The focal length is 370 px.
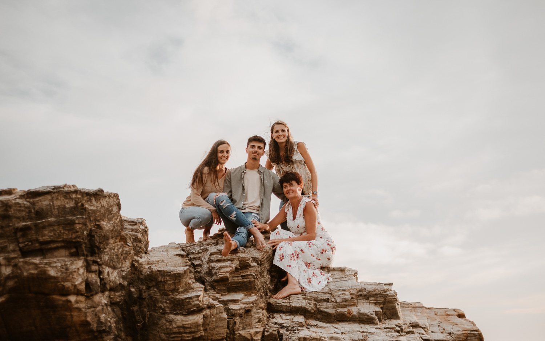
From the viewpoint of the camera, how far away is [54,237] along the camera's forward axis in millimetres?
5875

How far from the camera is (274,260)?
803 centimetres

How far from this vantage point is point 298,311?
7.58m

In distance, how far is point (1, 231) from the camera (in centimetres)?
577

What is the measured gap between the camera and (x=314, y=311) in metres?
7.59

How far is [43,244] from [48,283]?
0.63 m

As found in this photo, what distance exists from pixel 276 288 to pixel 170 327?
2819 millimetres

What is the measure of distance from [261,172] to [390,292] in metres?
4.03

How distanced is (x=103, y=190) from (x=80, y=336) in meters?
2.39

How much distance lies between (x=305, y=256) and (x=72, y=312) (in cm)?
459

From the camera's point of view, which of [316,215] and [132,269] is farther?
[316,215]

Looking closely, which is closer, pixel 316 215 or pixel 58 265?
pixel 58 265

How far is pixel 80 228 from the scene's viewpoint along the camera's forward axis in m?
5.99

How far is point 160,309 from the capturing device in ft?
20.6

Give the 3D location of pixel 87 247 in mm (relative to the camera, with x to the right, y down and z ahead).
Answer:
(-3096, 1282, 6121)

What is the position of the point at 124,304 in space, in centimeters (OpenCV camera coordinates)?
(-261, 237, 646)

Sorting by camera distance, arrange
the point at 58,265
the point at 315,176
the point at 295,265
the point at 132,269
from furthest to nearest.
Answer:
the point at 315,176, the point at 295,265, the point at 132,269, the point at 58,265

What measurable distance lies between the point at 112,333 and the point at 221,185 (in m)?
4.11

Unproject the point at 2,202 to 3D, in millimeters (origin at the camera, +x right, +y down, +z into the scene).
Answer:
(-4311, 508, 5836)

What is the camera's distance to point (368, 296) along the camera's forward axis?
315 inches

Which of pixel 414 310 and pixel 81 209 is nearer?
pixel 81 209

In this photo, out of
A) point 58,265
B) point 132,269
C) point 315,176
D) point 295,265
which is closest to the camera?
point 58,265

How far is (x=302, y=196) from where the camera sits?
8828 millimetres
